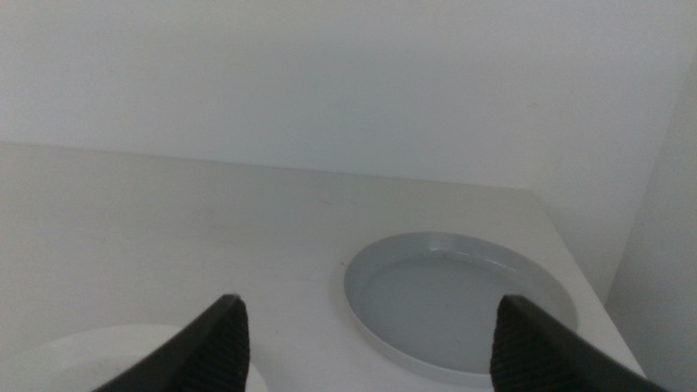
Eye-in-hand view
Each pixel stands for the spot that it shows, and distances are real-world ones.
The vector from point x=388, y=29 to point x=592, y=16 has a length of 23.0 cm.
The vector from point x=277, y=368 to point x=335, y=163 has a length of 34.8 cm.
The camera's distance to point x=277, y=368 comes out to 34.4 cm.
